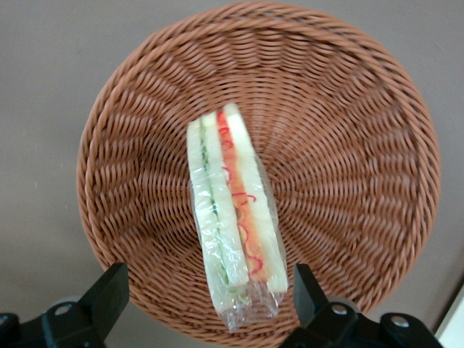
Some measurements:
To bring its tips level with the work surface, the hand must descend 5.0 inches.
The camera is 10.8 inches above the work surface.
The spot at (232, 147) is 2.6 inches above the work surface.
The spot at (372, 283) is 2.0 inches above the work surface.
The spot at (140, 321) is 0.0 inches above the work surface.
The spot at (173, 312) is 1.8 inches above the work surface.
